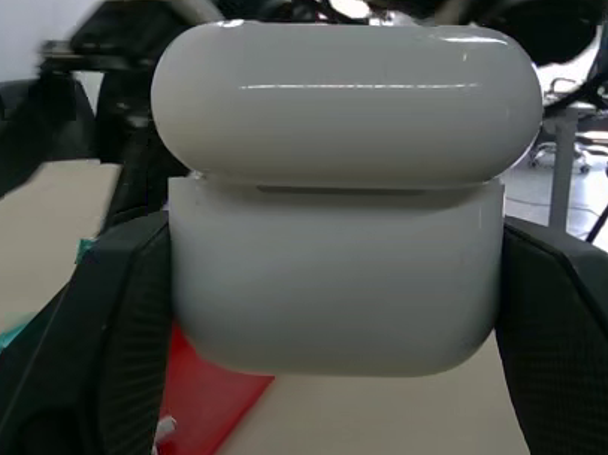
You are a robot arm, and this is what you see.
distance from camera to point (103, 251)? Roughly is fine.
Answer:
around 78 mm
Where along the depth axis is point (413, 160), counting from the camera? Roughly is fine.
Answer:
around 78 mm
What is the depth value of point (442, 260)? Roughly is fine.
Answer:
around 83 mm
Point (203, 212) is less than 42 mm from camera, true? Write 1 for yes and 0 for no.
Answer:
0
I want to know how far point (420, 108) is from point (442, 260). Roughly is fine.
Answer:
around 22 mm
